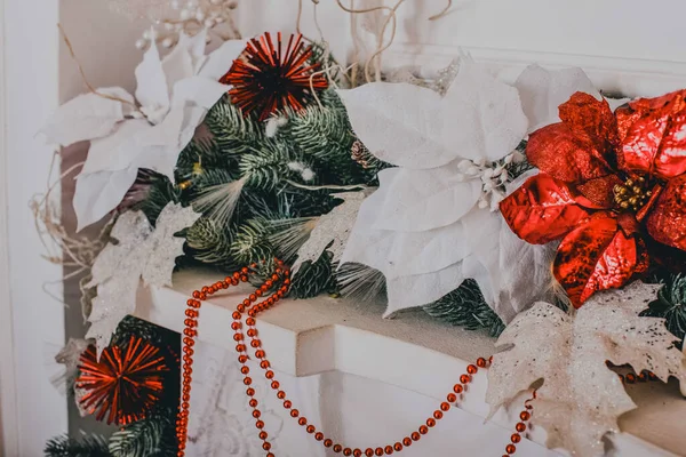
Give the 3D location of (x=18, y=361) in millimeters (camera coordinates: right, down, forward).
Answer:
(-423, 174, 953)

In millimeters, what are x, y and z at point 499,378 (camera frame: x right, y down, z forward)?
(111, 107, 521)

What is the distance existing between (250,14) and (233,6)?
6 centimetres

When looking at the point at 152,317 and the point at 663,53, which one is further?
the point at 152,317

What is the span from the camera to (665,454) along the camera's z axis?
448 mm

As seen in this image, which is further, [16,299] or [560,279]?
[16,299]

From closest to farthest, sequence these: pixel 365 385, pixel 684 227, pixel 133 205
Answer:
pixel 684 227
pixel 365 385
pixel 133 205

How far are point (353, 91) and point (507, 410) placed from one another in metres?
0.28

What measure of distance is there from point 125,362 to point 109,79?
1.12 feet

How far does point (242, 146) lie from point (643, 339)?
0.45m

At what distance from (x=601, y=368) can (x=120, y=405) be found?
549mm

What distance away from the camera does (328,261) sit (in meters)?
0.71

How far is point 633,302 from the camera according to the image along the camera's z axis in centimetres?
53

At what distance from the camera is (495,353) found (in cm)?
57

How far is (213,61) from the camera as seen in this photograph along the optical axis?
0.82 metres

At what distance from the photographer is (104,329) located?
0.77m

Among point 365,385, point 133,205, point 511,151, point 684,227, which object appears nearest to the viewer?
point 684,227

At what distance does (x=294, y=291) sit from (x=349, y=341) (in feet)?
0.37

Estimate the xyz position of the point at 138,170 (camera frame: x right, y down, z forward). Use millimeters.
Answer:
(-235, -66, 840)

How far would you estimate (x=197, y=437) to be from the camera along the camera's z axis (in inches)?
33.0

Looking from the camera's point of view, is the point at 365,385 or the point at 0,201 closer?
the point at 365,385

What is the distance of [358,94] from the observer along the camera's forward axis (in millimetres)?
600

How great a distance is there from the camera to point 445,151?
1.94 feet
